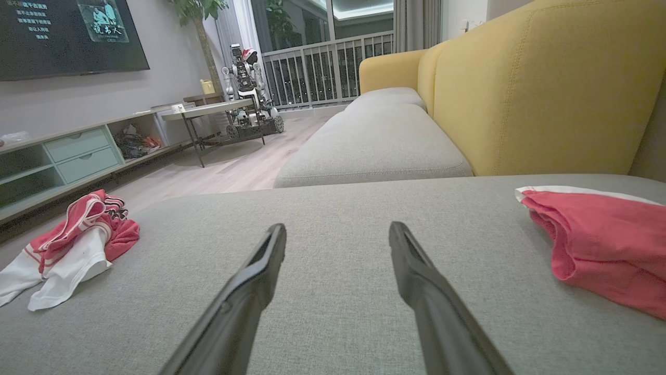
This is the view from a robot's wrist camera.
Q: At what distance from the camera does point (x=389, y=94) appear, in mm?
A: 2079 mm
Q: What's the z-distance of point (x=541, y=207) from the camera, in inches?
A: 10.4 in
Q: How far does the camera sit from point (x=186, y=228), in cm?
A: 43.5 cm
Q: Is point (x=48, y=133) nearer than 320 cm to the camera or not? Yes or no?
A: yes
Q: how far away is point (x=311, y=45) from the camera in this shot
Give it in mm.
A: 3782 mm
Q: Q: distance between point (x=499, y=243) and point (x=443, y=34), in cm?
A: 349.5 cm
